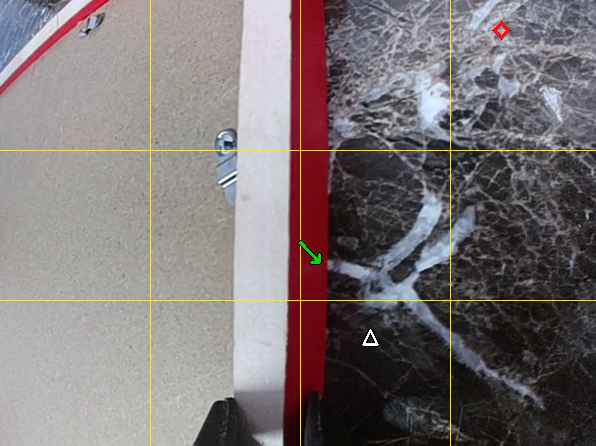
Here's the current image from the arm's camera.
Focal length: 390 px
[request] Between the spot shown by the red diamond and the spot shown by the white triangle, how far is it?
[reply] 8.5 centimeters
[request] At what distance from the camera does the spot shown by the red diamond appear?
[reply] 8.1 centimeters
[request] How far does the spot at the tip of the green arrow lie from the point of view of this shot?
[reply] 9.7 centimeters
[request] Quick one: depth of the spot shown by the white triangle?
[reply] 9.5 centimeters
